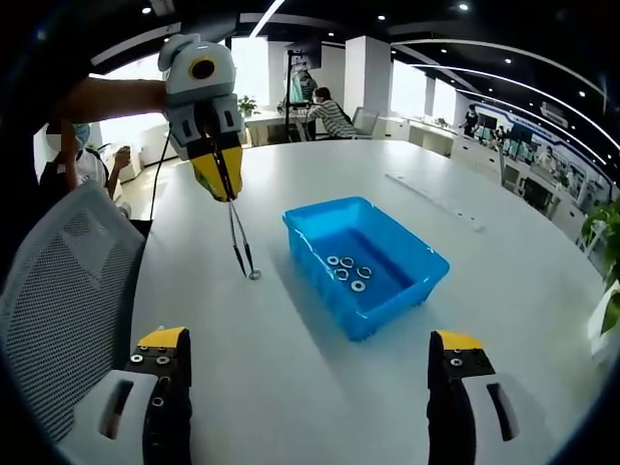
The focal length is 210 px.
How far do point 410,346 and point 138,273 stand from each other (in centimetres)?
37.8

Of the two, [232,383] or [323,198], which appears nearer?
[232,383]

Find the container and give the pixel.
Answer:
(424,275)

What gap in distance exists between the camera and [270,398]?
12.7cm

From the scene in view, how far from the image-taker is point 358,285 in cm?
22.6

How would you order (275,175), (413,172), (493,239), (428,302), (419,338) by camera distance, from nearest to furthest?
(419,338), (428,302), (493,239), (275,175), (413,172)

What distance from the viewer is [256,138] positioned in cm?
284.5

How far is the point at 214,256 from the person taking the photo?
0.27 m

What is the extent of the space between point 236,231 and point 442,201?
17.21 inches

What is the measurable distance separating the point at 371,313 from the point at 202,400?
0.515 ft

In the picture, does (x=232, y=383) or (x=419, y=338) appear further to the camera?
(x=419, y=338)

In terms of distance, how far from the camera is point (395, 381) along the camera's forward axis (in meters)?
0.14

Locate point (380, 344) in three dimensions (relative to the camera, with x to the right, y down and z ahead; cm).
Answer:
(6.5, 10.3, 16.9)

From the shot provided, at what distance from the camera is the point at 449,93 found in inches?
161.10

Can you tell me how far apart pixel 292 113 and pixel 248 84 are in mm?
1932

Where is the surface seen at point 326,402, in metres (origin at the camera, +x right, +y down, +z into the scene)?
(0.012, 0.132, 0.126)

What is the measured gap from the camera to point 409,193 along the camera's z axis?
0.44 metres

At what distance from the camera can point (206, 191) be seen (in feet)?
1.44
